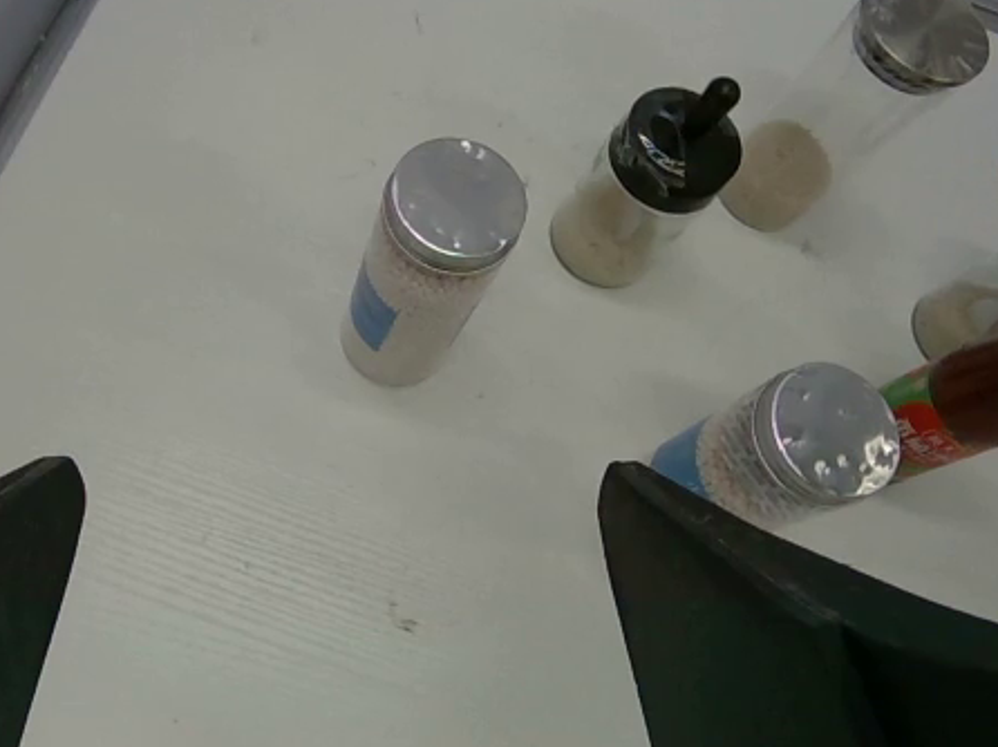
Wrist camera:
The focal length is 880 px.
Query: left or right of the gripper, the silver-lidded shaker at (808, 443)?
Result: That's right.
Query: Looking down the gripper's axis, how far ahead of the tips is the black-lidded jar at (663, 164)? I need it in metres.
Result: 0.263m forward.
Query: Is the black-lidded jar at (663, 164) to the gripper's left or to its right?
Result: The black-lidded jar at (663, 164)? right.
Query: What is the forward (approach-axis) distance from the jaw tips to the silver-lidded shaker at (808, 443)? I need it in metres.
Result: Something like 0.110m.
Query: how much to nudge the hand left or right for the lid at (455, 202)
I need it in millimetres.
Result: For the lid at (455, 202): 38mm to the right.
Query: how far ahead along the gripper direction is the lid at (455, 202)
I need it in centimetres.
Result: 18.9cm in the pointing direction.
